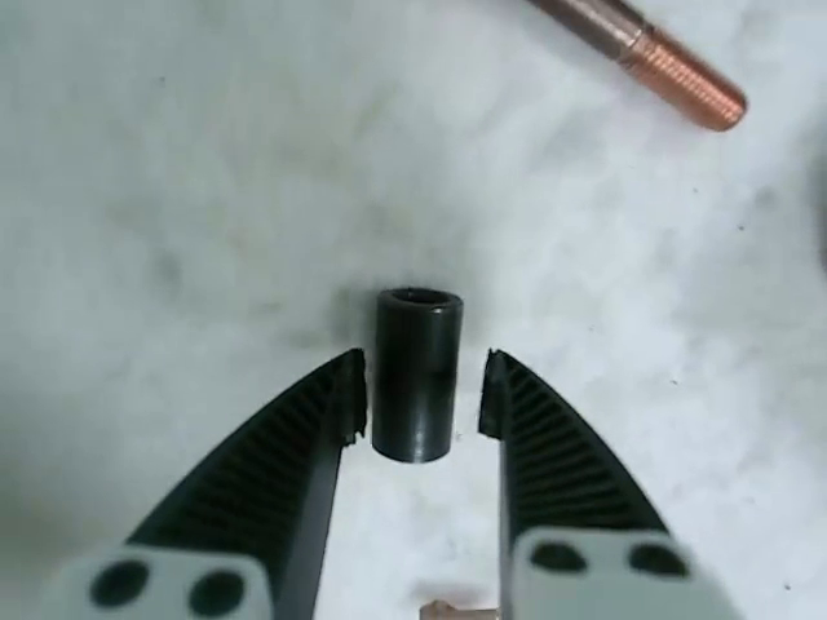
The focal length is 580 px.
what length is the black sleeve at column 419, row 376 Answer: It's about 4 cm long.
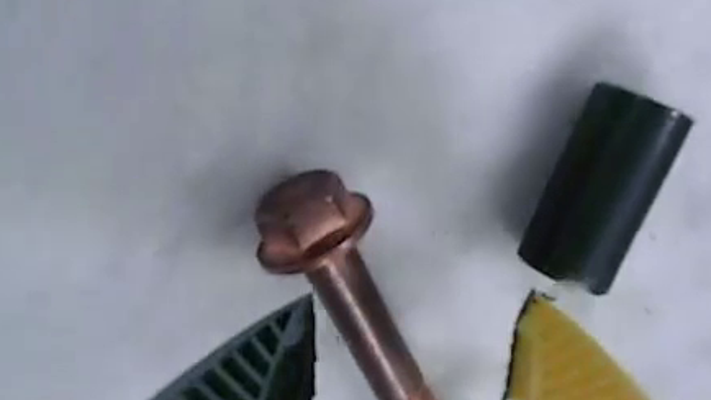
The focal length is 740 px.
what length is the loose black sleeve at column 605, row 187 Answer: It's about 4 cm long.
